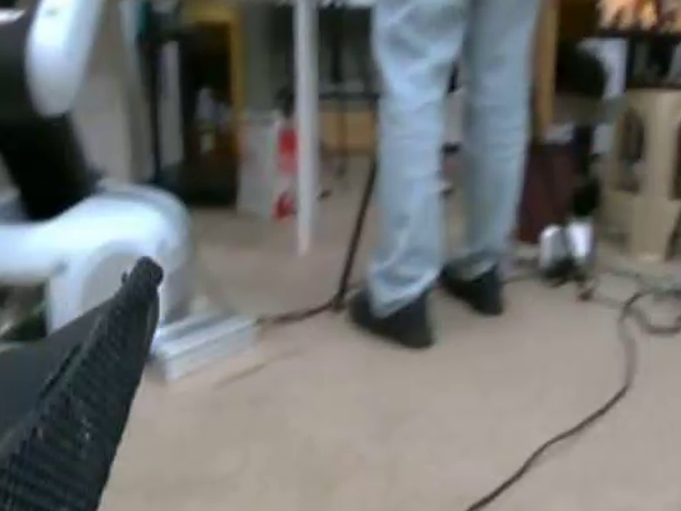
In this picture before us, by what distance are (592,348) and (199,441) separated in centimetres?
82.9

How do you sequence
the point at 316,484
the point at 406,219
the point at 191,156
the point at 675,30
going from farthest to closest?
1. the point at 191,156
2. the point at 675,30
3. the point at 406,219
4. the point at 316,484

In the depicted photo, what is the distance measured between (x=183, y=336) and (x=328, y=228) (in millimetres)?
1030

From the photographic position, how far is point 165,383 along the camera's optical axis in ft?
3.938

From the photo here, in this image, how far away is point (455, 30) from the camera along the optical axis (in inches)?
51.64

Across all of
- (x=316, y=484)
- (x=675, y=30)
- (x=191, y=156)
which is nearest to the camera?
(x=316, y=484)

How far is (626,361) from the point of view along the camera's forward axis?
125.1 centimetres

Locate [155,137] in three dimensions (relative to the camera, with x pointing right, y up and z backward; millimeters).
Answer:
(-806, 382, -2818)

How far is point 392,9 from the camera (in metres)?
1.317

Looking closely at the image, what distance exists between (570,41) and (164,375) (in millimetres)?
2072

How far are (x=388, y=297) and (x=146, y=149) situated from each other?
5.741 ft

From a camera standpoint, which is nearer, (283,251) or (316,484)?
(316,484)

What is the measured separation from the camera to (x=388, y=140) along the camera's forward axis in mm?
1324

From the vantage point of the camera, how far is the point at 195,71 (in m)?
3.191

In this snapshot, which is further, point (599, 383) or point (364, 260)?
point (364, 260)

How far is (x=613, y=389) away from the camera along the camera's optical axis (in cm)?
113.9

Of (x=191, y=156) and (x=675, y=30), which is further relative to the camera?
(x=191, y=156)

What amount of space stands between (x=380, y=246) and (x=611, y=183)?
1.083 meters

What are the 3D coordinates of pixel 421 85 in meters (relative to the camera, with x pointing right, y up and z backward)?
(0.169, 0.261, -1.294)

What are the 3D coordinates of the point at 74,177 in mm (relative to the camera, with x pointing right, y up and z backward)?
(-534, 116, -1303)

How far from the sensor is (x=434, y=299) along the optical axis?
1.597m

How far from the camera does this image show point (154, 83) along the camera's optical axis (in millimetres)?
2814

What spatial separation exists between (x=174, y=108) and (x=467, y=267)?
1897 mm
